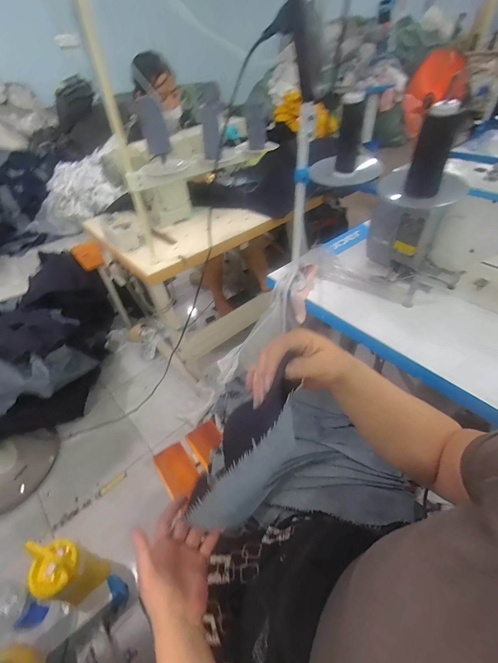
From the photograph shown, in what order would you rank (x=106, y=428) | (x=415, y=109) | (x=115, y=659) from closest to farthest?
(x=115, y=659)
(x=106, y=428)
(x=415, y=109)

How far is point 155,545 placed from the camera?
0.371 m

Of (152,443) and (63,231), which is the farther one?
(63,231)

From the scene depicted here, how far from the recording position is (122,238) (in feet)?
2.845

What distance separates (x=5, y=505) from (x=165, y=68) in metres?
1.634

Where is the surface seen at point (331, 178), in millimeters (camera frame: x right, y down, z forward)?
(140, -260, 507)

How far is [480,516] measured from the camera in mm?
221

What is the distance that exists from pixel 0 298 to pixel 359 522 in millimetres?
2159

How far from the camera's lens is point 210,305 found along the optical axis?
158.6 cm

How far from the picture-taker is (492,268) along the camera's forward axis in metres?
0.693

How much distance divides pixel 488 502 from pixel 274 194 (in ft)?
3.117

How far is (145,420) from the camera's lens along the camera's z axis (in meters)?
1.211

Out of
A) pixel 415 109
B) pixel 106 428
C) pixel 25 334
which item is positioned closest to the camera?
pixel 25 334

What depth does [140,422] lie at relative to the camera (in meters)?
1.206

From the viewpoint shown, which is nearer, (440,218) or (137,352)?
(440,218)

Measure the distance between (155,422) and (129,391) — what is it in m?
0.222

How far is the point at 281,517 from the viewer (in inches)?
21.14

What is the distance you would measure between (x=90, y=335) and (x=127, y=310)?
0.215 metres

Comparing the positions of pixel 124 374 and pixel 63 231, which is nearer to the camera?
pixel 124 374

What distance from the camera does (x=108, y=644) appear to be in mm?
775

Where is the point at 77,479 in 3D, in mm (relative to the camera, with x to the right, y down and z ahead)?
(-619, 533, 1074)

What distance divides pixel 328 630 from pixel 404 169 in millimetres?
581

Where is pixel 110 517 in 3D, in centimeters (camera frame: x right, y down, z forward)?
(-47.6, 63.8, 102.2)
